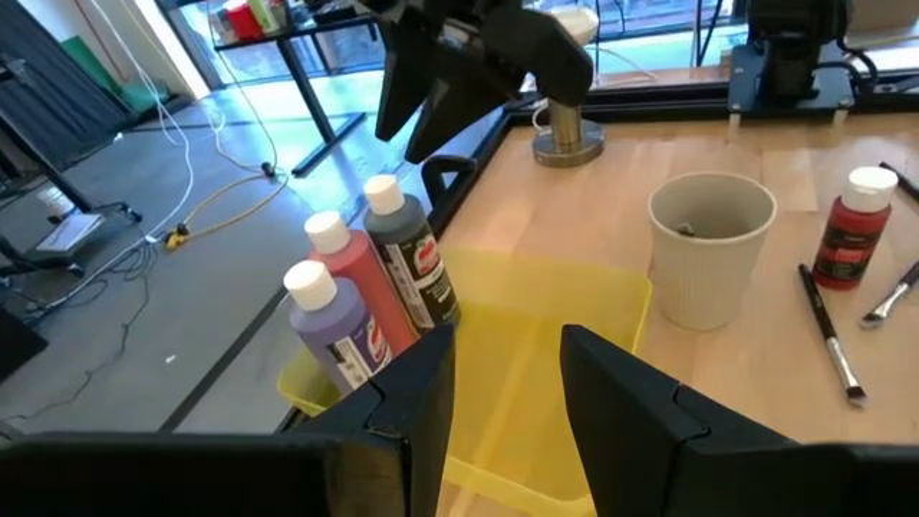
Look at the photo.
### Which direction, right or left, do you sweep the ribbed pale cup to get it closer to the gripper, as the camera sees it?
left

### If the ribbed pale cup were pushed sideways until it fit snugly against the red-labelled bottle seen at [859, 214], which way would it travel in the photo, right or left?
right

